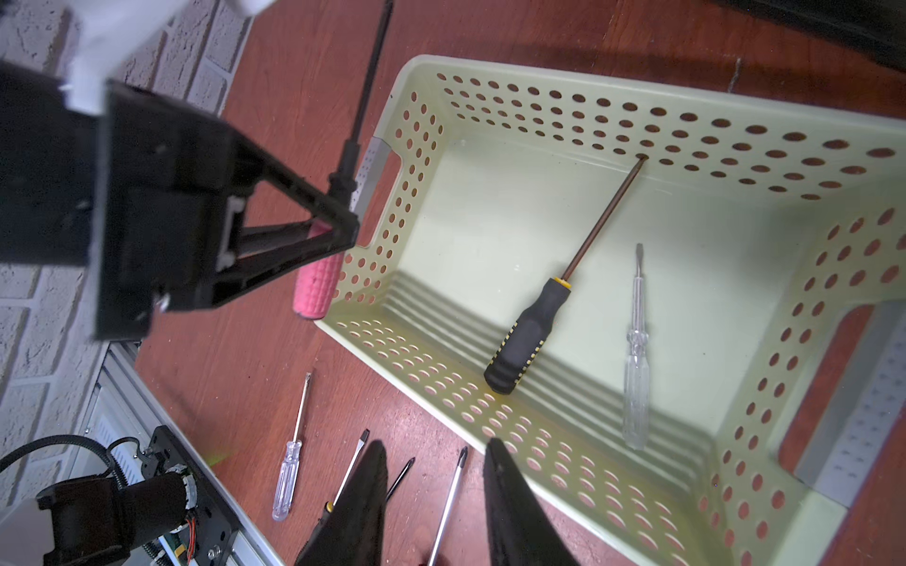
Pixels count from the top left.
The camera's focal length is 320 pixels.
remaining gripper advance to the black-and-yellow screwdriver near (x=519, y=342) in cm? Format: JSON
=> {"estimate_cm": 12.9}
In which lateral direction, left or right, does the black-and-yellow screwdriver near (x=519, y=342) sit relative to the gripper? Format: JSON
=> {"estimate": "right"}
